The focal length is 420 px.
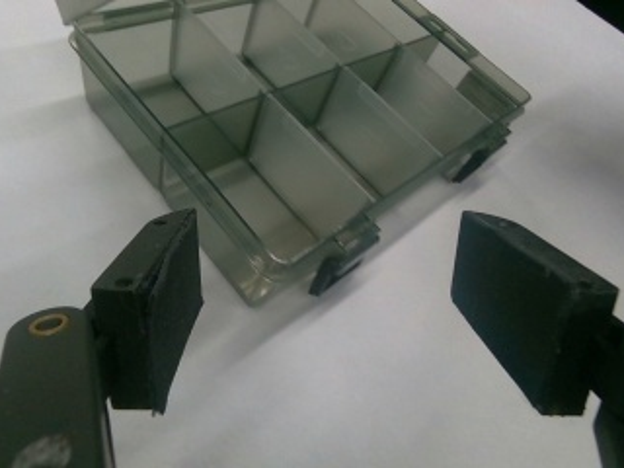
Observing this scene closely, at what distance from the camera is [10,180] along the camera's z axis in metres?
0.158

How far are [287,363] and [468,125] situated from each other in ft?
0.495

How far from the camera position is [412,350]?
0.180 m

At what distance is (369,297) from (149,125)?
0.370ft

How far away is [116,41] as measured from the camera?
178mm

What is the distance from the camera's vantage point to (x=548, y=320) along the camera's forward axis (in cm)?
7.5

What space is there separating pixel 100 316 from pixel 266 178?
13.7 centimetres

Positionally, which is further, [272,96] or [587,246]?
[587,246]

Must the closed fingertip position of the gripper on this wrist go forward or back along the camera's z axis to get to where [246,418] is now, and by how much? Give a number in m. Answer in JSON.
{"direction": "forward", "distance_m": 0.031}

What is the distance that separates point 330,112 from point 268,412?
14.5 centimetres

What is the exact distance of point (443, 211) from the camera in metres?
0.232

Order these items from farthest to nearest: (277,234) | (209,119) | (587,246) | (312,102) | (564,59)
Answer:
(564,59)
(587,246)
(312,102)
(277,234)
(209,119)

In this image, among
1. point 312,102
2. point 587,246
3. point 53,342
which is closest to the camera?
point 53,342

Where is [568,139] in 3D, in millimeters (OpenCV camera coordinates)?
(185, -68, 317)

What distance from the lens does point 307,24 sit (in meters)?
0.260

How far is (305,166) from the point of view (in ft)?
0.571

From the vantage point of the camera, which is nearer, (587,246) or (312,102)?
(312,102)

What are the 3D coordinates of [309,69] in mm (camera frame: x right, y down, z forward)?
(-2, -83, 214)

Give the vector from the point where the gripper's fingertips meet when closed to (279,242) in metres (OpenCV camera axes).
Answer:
(-0.017, 0.002, 0.073)

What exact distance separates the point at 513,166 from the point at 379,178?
0.112 m

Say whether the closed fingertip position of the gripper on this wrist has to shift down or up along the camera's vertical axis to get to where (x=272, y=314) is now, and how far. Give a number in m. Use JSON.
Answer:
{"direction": "down", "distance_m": 0.030}

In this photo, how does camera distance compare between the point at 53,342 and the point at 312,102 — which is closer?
the point at 53,342

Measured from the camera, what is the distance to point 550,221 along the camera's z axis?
258 mm

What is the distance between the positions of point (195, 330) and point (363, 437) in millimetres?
72

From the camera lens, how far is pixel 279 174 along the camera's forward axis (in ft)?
0.618

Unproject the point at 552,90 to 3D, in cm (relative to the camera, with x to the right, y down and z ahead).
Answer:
(19.2, -11.5, 35.0)

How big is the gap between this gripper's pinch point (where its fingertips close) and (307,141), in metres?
0.067
